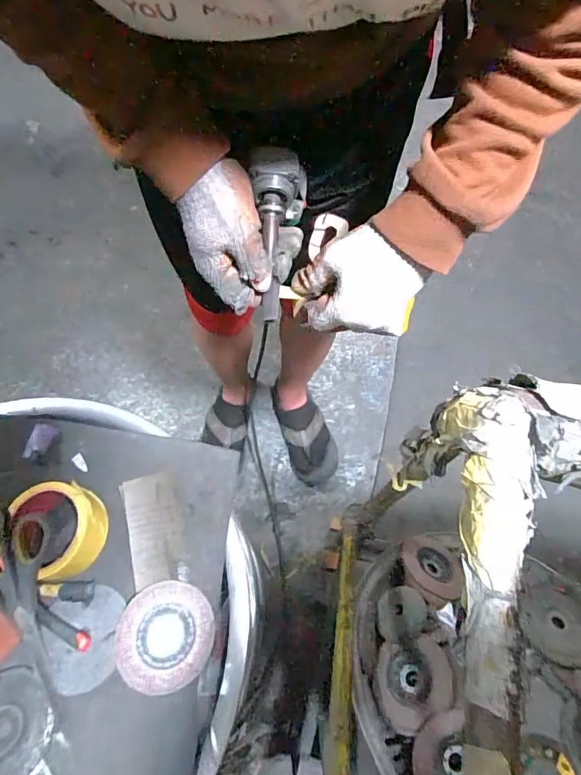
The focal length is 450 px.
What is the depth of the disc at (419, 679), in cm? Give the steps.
Edge pixels: (413, 640), (413, 734)
Actual size: about 10.9 cm
Size in pixels = 734 - 640 = 94 px
Depth = focal length * actual size / size in pixels = 450 * 10.9 / 94 = 52.2 cm
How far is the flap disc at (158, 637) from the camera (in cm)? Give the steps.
Edge pixels: (164, 580), (164, 695)
Actual size: about 11.5 cm
Size in pixels = 695 - 580 = 115 px
Depth = focal length * actual size / size in pixels = 450 * 11.5 / 115 = 45.0 cm
